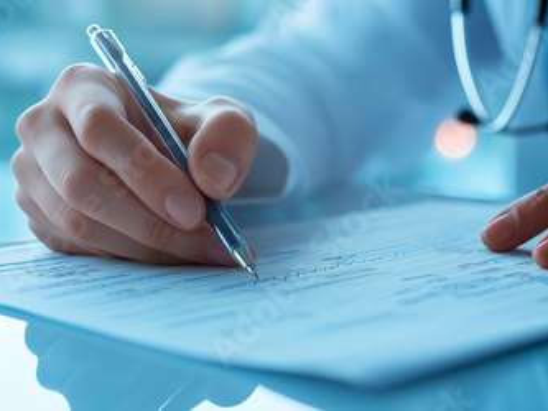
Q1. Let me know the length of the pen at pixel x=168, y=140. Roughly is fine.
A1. 13 centimeters

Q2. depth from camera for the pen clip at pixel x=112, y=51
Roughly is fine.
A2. 48 centimeters

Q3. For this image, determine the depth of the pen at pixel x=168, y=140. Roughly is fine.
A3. 46 centimeters

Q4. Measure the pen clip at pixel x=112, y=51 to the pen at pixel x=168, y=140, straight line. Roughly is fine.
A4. 5 centimeters

